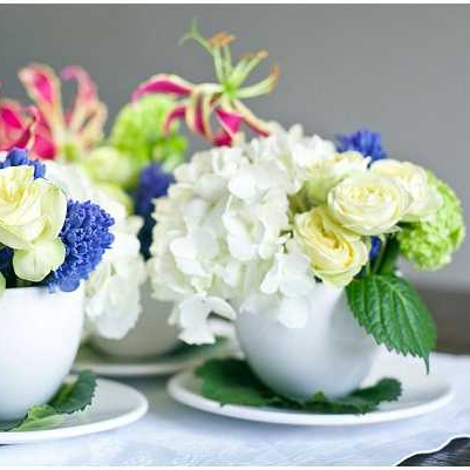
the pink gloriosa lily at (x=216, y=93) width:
8.2 cm
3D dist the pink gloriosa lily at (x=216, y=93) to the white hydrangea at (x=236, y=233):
15.0 cm
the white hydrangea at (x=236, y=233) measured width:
9.5 cm
